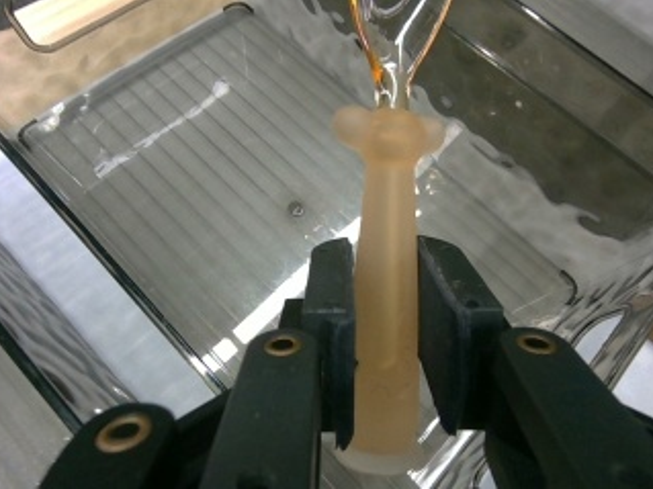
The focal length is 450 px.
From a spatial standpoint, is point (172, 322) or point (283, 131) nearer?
point (172, 322)

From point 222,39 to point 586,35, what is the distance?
234 mm

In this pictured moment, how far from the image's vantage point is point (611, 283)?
0.605 feet

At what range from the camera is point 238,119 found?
9.46 inches

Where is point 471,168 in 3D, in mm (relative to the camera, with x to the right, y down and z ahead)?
(74, -39, 224)

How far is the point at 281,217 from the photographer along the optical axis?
0.719 feet

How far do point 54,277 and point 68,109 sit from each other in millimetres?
92

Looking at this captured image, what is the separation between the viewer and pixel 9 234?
20.8cm

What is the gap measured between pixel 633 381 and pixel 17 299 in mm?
258

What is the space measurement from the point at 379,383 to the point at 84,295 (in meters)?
0.160

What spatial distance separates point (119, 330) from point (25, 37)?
136mm

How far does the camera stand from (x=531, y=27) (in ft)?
0.593

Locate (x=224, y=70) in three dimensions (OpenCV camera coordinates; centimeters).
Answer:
(-5.8, -9.8, 25.3)

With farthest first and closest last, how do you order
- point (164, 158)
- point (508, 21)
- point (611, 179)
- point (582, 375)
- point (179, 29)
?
point (179, 29), point (164, 158), point (508, 21), point (611, 179), point (582, 375)

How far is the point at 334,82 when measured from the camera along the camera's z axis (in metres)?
0.255

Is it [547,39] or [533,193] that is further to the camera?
[533,193]

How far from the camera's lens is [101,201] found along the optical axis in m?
0.217

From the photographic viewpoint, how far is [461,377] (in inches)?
2.93

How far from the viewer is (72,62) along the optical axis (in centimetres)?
22.5

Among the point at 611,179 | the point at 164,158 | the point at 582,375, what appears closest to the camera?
the point at 582,375

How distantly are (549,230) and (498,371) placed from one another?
16.5 centimetres

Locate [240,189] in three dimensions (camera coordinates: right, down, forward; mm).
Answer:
(-43, -28, 224)

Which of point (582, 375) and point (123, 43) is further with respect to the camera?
point (123, 43)
